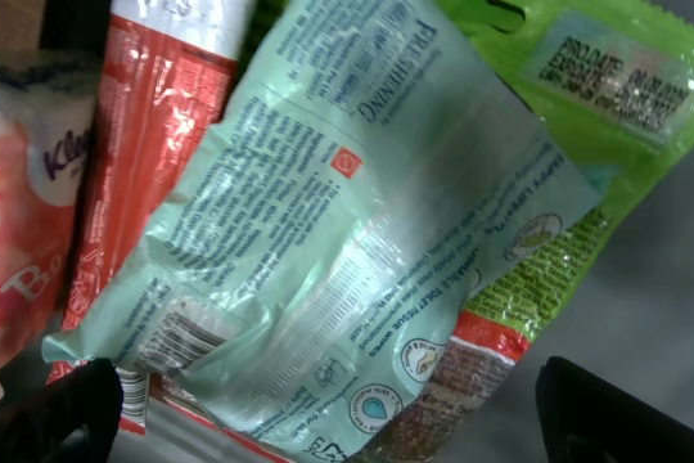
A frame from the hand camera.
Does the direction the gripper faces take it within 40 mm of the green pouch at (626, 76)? No.
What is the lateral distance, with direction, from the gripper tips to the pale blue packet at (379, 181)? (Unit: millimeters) Right 11 mm.
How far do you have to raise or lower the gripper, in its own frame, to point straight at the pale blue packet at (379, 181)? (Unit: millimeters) Up 43 mm.
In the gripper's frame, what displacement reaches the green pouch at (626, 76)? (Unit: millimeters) Right 69 mm, up 63 mm and forward 30 mm.
